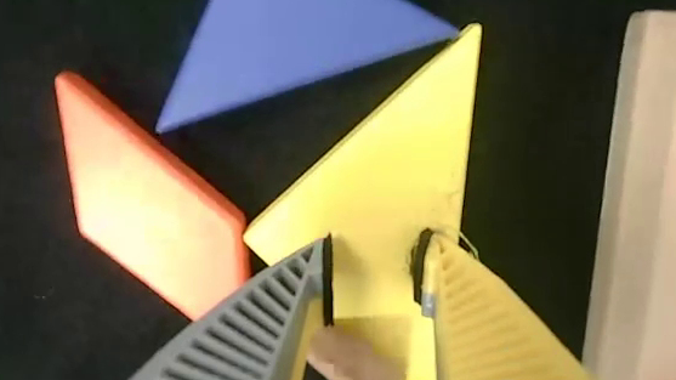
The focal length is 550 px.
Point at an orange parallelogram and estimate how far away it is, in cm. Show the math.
Position in the image: (155, 216)
Endpoints: (96, 243), (171, 154)
Size in pixels = sqrt((171 - 96)**2 + (243 - 154)**2) = 116 px
True size ~ 2.6 cm
Depth = focal length * true size / size in pixels = 550 * 2.6 / 116 = 12.3 cm
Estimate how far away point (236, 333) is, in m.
0.094
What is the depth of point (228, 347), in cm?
9.2
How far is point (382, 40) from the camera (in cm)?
11.3
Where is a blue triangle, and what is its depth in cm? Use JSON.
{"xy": [293, 21], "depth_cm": 11.1}
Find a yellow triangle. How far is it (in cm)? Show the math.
Position in the image: (387, 185)
Endpoints: (277, 200), (459, 222)
Size in pixels = sqrt((459 - 277)**2 + (222 - 200)**2) = 183 px
True size ~ 4.2 cm
Depth = focal length * true size / size in pixels = 550 * 4.2 / 183 = 12.6 cm
